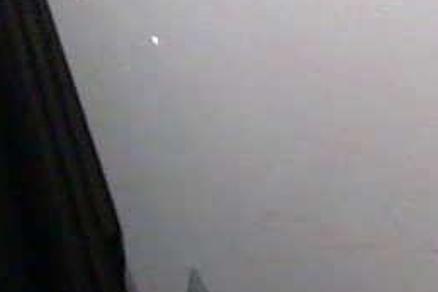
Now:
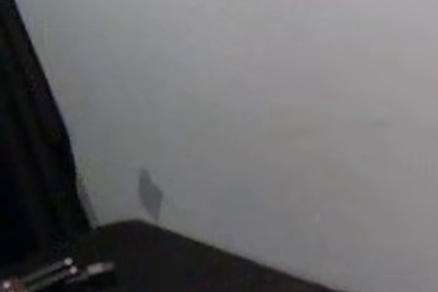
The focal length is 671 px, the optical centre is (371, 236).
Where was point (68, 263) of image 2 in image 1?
out of view
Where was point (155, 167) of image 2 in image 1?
[205, 267]
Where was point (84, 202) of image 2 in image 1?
out of view
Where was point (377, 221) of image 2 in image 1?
out of view
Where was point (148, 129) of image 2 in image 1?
[201, 231]
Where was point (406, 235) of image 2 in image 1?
out of view
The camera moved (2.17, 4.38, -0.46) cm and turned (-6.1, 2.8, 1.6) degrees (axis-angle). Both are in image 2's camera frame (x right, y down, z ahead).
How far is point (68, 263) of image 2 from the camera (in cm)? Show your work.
Same point in image 1: out of view, so can't triangulate
Depth ≈ 46.1 cm
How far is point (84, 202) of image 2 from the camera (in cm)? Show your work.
Same point in image 1: out of view, so can't triangulate
Depth ≈ 104.4 cm
